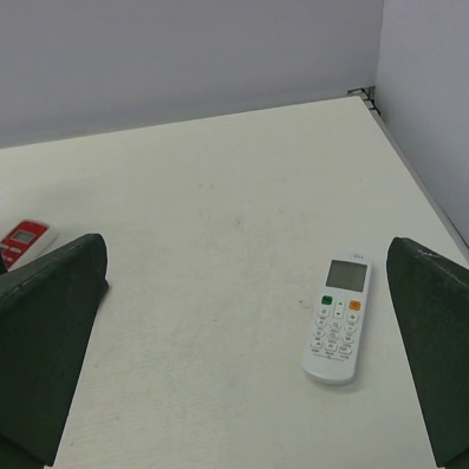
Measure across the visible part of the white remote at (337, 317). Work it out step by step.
True size ≈ 4.5 cm
Edge pixels: (313, 313), (363, 322)
Size in pixels = √((363 - 313)² + (322 - 313)²) = 51 px
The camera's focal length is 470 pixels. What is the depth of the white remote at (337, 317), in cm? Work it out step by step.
Distance from the camera = focal length × true size / size in pixels = 470 × 4.5 / 51 = 41.5 cm
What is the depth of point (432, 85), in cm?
59.5
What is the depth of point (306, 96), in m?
0.792
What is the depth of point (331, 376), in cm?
38.6
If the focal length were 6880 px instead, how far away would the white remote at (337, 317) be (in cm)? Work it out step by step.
Distance from the camera = focal length × true size / size in pixels = 6880 × 4.5 / 51 = 607.1 cm
